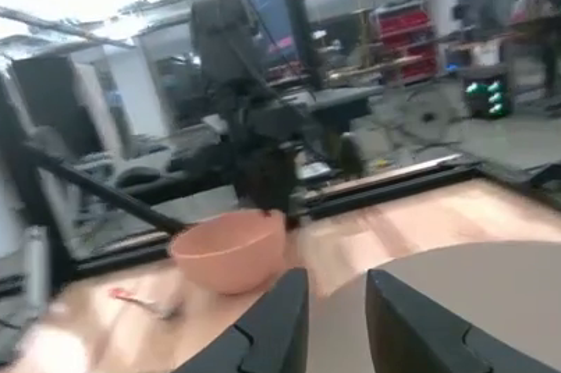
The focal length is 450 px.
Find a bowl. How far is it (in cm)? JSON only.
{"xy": [227, 254], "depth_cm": 52.8}
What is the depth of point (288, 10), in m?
0.969
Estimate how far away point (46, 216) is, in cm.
73.8
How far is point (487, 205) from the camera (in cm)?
65.7
